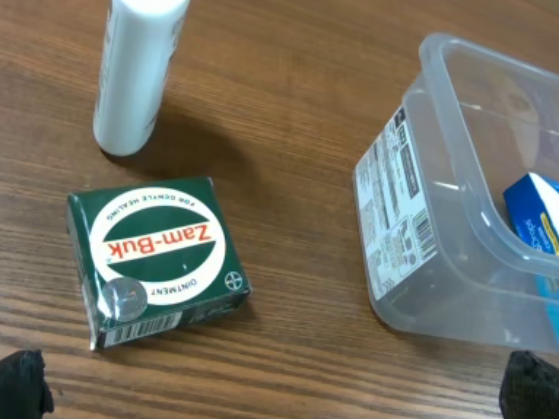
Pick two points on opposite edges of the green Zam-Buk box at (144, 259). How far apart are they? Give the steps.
True span ≈ 6.2 cm
Edge pixels: (79, 272), (233, 243)
Apparent span = √((233 − 79)² + (272 − 243)²) = 157 px
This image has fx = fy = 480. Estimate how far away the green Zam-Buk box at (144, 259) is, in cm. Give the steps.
Distance from the camera = focal length × true span / apparent span = 480 × 6.2 / 157 = 19.0 cm
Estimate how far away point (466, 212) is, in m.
0.18
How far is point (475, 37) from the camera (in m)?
0.50
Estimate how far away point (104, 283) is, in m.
0.18
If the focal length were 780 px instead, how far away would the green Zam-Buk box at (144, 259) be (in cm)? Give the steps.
Distance from the camera = focal length × true span / apparent span = 780 × 6.2 / 157 = 30.8 cm
